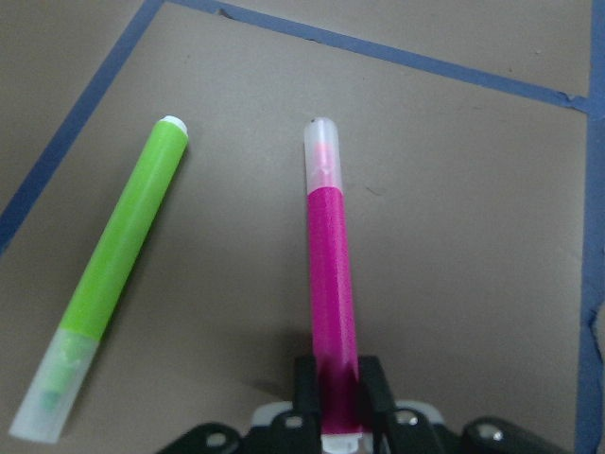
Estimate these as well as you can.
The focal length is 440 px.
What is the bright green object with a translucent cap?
A marker pen
Length of the straight line joining the surface at (11, 249) and the surface at (483, 35) (m)?
About 0.255 m apart.
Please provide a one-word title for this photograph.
Markers
What distance is there between the surface at (191, 331) and the pink pen at pixel (332, 302) (m)?
Around 0.056 m, point to point.
How far do you reckon the surface at (578, 96) is from the surface at (511, 103) (m)?
The distance is about 0.037 m.
How far does the surface at (511, 103) lie from the point of view of this shot (m)?
It's roughly 0.223 m from the lens.
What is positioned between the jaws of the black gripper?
The pink marker
